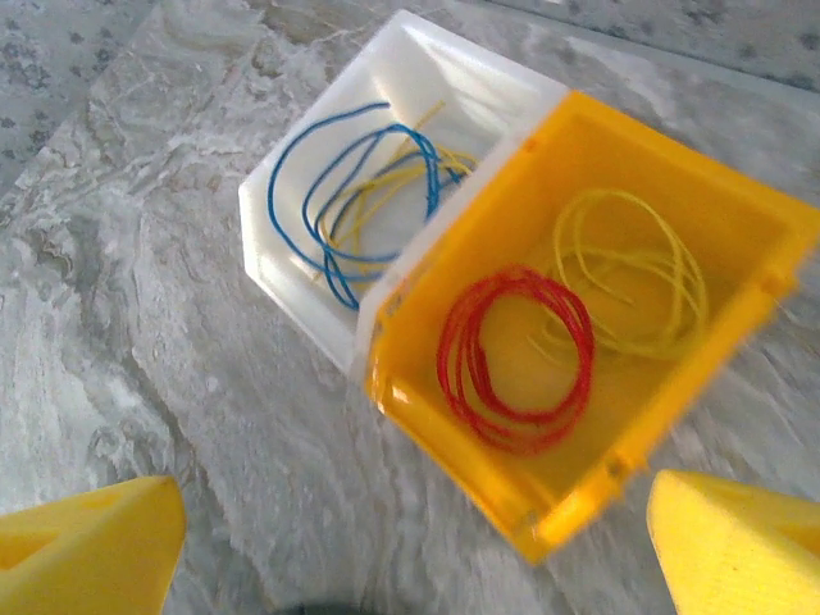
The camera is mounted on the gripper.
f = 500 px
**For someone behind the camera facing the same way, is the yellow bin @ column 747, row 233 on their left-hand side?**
no

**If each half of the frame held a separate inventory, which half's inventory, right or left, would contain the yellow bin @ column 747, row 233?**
right

